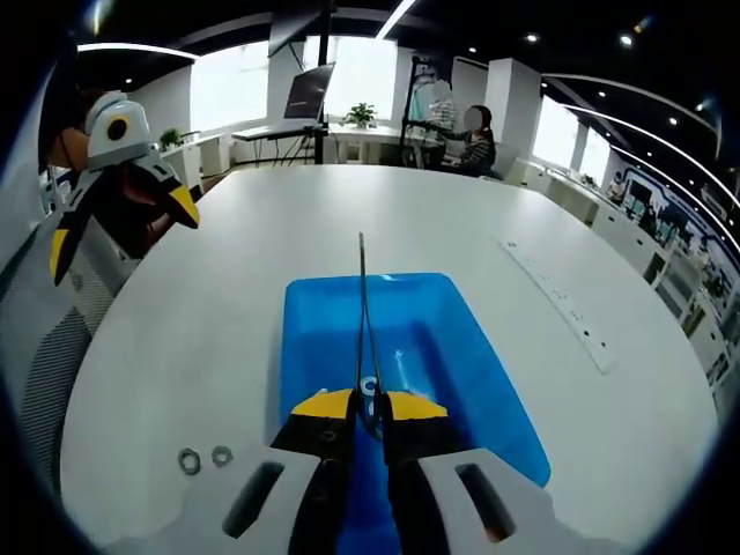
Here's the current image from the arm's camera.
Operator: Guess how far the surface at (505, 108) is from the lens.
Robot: 2656 millimeters
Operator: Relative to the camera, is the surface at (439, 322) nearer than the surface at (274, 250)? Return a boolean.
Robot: True
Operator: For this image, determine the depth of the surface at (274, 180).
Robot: 525 millimeters
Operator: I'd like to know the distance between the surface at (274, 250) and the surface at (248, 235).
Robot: 67 millimeters
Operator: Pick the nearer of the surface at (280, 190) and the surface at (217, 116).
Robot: The surface at (280, 190)
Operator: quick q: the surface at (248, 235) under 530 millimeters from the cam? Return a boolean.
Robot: True
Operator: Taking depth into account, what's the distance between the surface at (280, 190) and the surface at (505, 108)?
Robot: 4056 millimeters
